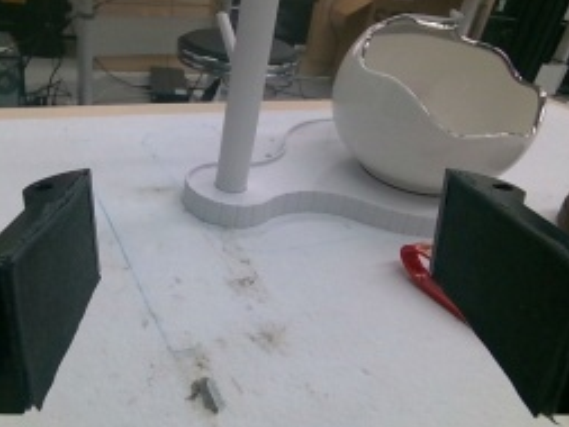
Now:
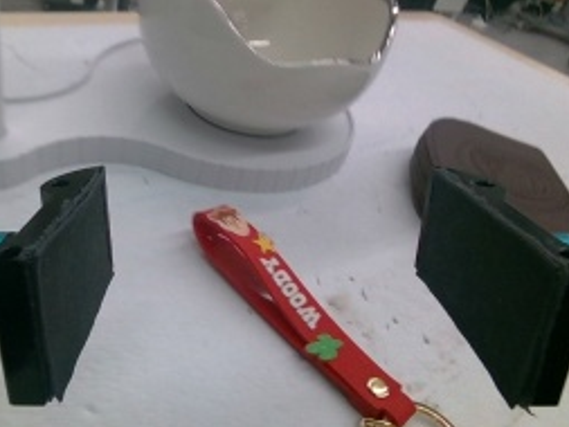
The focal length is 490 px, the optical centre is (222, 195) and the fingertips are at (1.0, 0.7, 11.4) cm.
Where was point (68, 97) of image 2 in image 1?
[277, 163]
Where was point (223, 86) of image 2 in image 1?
[410, 153]
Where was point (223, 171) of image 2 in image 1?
[409, 220]
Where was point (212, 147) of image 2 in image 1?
[396, 201]
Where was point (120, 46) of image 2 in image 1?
[299, 126]
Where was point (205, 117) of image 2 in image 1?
[383, 180]
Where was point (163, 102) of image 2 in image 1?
[346, 167]
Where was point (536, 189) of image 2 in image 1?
out of view
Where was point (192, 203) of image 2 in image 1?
[388, 243]
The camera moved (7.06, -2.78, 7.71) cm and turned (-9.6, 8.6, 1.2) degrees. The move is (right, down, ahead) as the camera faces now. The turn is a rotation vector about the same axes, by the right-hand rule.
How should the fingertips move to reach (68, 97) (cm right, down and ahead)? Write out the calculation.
In image 1: (277, 163)
Lens distortion: small
Corrected for the turn = (277, 163) rotated by (9.6, -8.6, -1.2) degrees = (202, 79)
Disparity in x = 202 - 68 = 134 px
Pixels from centre = 202 - 222 = -20 px
Depth = (focal length * move right - pixels from centre * move ahead) / disparity = (490 * 7.06 - (-20) * 7.71) / 134 = (3459.4 - (-154.2)) / 134 = 3613.6 / 134 = 27.0 cm
Right of the camera = (x - centre x) * depth / focal length = (68 - 222) * 27.0 / 490 = -8.5 cm
Down from the camera = (y - centre y) * depth / focal length = (97 - 195) * 27.0 / 490 = -5.4 cm
Offset = (right, down, depth) - fingertips = (-8.5, -5.4, 27.0) - (1.0, 0.7, 11.4) = (-9.5, -6.1, 15.6) cm
Between the fingers? no
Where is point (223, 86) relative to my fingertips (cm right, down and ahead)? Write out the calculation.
In image 1: (410, 153)
Lens distortion: small
Corrected for the turn = (410, 153) rotated by (9.6, -8.6, -1.2) degrees = (332, 69)
Disparity in x = 332 - 223 = 109 px
Pixels from centre = 332 - 222 = 110 px
Depth = (focal length * move right - pixels from centre * move ahead) / disparity = (490 * 7.06 - 110 * 7.71) / 109 = (3459.4 - 848.1) / 109 = 2611.3 / 109 = 24.0 cm
Right of the camera = (x - centre x) * depth / focal length = (223 - 222) * 24.0 / 490 = 0.0 cm
Down from the camera = (y - centre y) * depth / focal length = (86 - 195) * 24.0 / 490 = -5.3 cm
Offset = (right, down, depth) - fingertips = (0.0, -5.3, 24.0) - (1.0, 0.7, 11.4) = (-1.0, -6.0, 12.6) cm
Between the fingers? no
